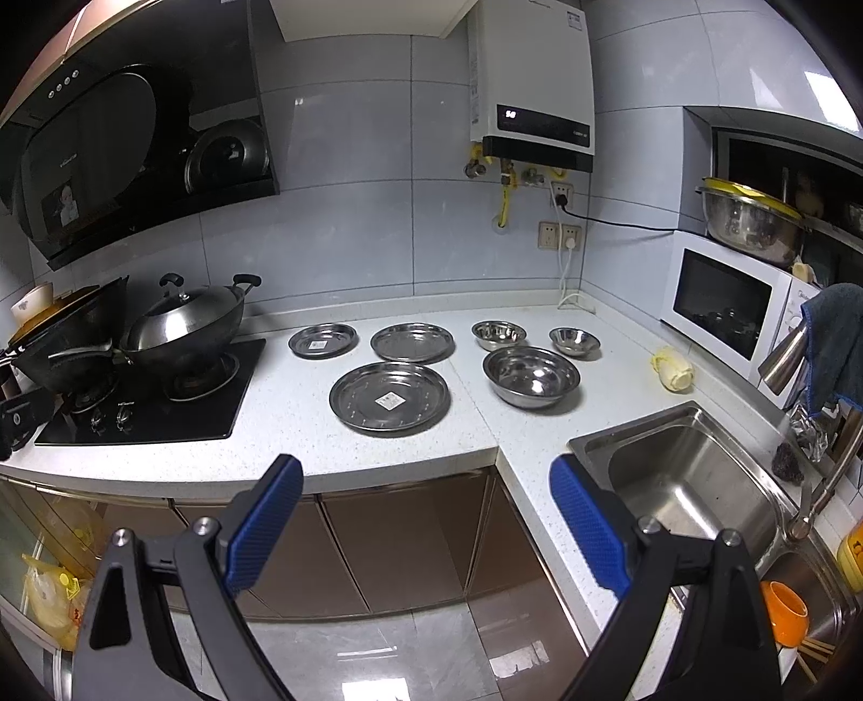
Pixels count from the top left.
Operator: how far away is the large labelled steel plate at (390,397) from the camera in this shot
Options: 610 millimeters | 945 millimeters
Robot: 610 millimeters
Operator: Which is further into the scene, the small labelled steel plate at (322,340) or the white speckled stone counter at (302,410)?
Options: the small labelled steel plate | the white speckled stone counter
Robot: the small labelled steel plate
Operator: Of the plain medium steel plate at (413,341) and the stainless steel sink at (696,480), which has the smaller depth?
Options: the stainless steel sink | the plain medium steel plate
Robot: the stainless steel sink
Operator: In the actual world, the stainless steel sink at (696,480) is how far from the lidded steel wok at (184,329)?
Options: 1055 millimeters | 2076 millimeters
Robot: 1055 millimeters
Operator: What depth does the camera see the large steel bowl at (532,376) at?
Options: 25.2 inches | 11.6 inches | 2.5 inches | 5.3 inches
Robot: 25.2 inches
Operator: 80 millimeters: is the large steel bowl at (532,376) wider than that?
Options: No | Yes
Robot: Yes
